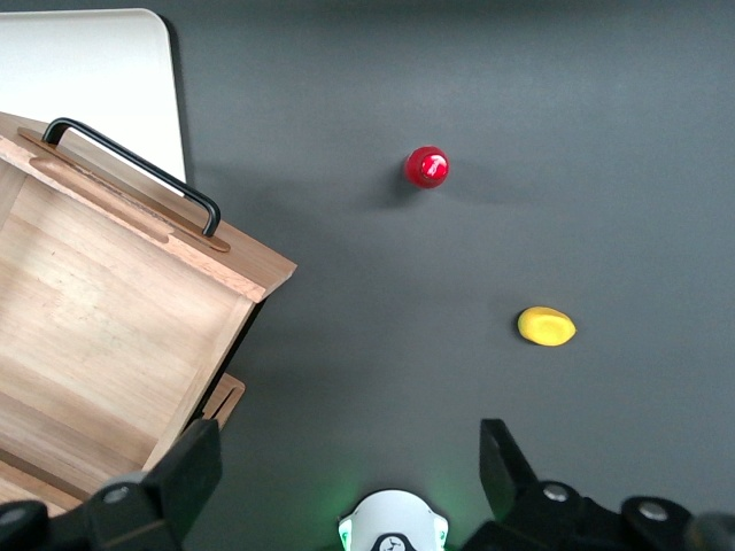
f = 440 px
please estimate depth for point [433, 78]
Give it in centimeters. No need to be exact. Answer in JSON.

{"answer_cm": 62}

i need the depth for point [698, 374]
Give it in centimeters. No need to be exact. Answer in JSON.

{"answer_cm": 71}

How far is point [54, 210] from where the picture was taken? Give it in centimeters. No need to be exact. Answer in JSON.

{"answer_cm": 46}

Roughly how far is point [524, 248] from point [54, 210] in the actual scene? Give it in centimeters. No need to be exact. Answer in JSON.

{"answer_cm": 60}

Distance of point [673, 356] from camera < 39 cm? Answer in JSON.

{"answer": false}

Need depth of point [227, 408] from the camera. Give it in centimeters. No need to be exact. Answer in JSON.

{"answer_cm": 65}

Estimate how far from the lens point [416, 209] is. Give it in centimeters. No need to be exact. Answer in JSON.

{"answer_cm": 66}

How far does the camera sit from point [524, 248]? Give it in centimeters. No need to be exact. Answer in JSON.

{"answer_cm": 67}

